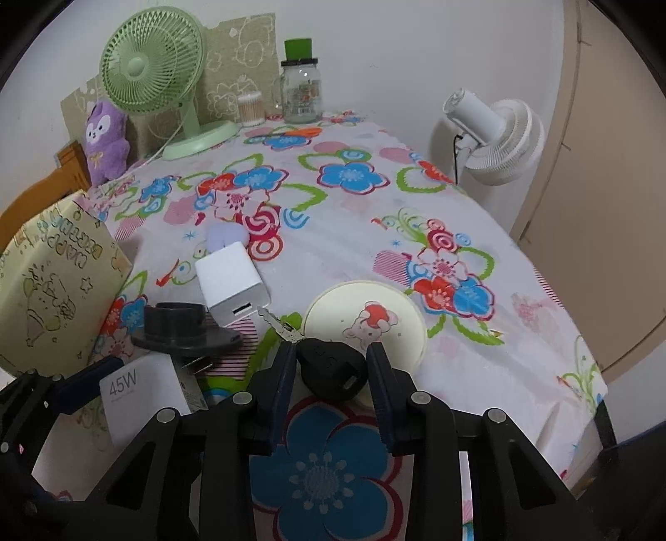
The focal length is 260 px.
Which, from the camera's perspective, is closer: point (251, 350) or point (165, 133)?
point (251, 350)

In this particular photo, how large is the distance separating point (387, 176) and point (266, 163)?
0.530ft

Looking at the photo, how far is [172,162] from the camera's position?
0.369m

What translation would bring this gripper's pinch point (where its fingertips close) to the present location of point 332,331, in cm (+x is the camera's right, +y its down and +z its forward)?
(0.0, -1.0, 1.5)

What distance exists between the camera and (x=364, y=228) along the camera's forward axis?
0.212 m

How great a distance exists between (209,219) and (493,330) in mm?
267

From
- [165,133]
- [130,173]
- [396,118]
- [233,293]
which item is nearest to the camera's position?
[233,293]

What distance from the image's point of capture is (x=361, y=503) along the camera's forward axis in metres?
0.090

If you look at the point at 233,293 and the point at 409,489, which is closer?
the point at 409,489

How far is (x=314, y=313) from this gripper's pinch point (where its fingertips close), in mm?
34

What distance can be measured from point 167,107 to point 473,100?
0.650 m

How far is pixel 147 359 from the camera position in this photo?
102 mm

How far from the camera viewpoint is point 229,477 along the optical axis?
0.045m

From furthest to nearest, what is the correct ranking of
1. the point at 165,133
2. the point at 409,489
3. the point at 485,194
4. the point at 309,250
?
the point at 485,194 → the point at 165,133 → the point at 309,250 → the point at 409,489

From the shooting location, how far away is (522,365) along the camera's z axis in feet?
0.415

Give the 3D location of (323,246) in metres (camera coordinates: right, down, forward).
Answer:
(-0.006, -0.030, 0.200)

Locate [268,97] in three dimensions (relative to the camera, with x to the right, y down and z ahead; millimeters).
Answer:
(-148, -446, 476)

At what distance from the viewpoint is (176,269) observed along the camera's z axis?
0.629 ft

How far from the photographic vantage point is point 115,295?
0.173 meters

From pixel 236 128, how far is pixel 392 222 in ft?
1.395

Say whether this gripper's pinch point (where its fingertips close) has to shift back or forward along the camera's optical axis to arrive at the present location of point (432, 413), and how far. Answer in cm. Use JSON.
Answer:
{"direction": "back", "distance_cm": 6.2}

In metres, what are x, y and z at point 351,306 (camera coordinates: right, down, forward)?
(0.013, 0.013, 0.155)

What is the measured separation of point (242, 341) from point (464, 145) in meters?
0.684

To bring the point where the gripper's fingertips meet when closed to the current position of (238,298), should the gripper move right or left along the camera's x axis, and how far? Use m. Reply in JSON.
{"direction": "left", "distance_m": 0.057}

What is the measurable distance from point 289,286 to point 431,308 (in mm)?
97

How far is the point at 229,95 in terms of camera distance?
0.445m

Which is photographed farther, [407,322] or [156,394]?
[407,322]
